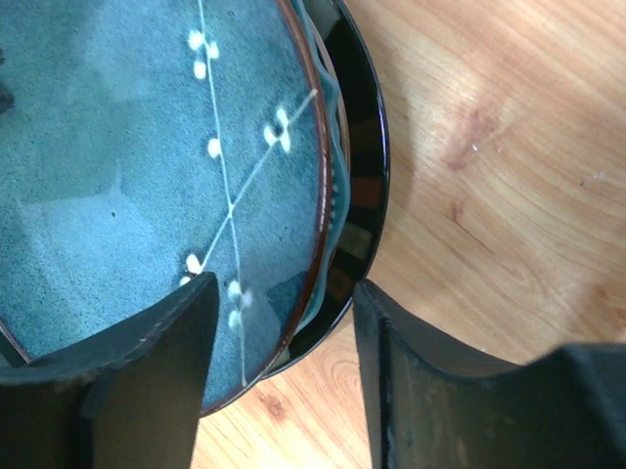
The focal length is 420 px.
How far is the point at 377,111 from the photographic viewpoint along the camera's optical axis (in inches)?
6.16

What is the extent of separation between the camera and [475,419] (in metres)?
0.051

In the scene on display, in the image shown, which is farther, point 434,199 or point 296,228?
point 434,199

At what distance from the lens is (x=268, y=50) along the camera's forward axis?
137 mm

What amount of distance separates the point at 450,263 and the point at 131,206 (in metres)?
0.141

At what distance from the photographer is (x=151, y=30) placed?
16.1cm

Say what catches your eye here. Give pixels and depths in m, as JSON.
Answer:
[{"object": "black dish", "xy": [368, 166], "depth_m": 0.158}]

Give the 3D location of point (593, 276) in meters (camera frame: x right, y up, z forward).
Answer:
(0.106, -0.016, 0.160)

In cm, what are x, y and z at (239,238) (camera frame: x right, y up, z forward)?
(-2.8, -0.2, 16.1)

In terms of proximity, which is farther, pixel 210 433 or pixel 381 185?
pixel 210 433

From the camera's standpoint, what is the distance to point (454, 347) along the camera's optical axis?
8.4 centimetres

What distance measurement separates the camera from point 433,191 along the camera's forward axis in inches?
6.93

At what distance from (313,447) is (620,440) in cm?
21.7

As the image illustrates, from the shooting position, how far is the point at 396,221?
0.184m

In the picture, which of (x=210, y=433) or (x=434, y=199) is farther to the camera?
(x=210, y=433)

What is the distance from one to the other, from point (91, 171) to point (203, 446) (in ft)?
0.571

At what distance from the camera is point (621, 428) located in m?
0.031

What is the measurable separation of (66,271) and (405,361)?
0.190 m
